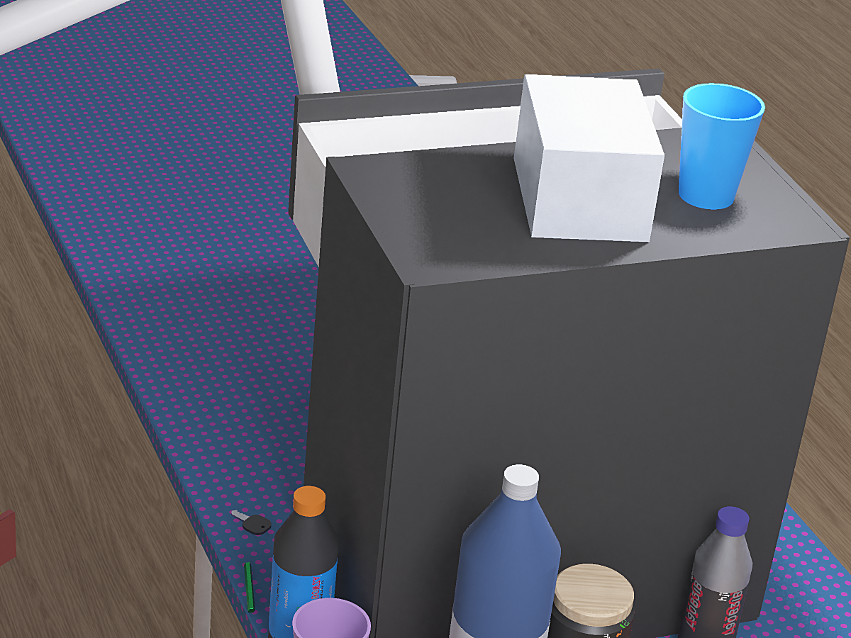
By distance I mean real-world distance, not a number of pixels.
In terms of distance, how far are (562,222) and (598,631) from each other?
0.377m

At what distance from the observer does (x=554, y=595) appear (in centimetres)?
180.3

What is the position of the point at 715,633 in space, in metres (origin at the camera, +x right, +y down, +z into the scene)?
(0.284, 0.308, 1.918)

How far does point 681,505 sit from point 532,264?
0.342 metres

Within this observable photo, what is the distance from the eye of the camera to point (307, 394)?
7.516 feet

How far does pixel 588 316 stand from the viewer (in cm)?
172.5

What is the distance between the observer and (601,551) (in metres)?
1.892

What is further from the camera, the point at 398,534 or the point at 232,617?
the point at 232,617

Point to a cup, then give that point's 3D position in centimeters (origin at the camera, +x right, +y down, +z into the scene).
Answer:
(716, 142), at (26.1, -15.8, 175.8)

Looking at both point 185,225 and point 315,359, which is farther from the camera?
point 185,225

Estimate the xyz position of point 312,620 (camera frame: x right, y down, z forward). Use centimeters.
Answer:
(-10.7, 28.5, 185.1)

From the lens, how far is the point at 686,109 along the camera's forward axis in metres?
1.766

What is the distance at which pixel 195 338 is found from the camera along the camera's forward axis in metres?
2.368

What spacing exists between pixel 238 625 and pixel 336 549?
4.824ft

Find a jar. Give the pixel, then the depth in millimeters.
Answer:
[591, 604], 1790 millimeters

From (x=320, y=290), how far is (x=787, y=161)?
319.3 centimetres

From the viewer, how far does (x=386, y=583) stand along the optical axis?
1821 millimetres

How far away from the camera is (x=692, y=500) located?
6.218ft

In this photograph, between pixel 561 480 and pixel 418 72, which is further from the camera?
pixel 418 72
